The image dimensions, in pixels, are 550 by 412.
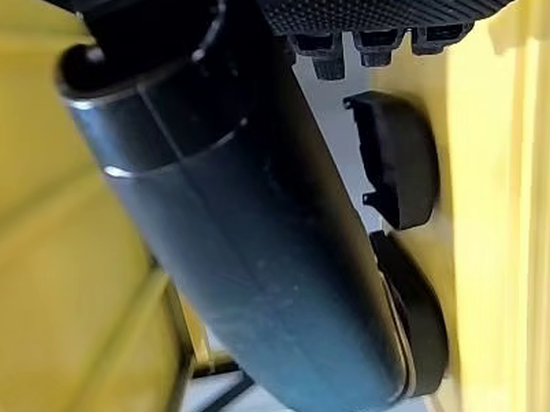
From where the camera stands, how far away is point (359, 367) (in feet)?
0.238

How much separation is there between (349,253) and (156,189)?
0.096ft

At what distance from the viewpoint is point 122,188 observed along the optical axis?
5.6 centimetres

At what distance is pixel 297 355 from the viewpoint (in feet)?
0.234

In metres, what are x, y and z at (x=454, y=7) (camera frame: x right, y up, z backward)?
(0.027, 0.030, -0.058)

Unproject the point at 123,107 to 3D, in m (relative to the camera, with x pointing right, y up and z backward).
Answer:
(-0.016, 0.011, -0.048)

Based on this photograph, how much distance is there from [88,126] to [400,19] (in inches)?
1.91

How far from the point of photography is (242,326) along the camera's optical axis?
0.067 metres

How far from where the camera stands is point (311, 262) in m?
0.061

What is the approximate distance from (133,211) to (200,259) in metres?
0.011

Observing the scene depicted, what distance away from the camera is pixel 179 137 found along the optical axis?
0.162ft

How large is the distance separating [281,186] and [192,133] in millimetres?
13

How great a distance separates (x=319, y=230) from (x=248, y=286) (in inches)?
0.54

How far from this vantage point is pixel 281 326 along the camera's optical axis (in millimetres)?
67

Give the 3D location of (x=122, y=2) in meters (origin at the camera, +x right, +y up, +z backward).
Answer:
(-0.016, 0.022, -0.047)

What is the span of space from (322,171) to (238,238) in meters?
0.015

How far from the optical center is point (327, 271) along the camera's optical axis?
0.206 feet

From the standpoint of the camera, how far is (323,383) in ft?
0.245
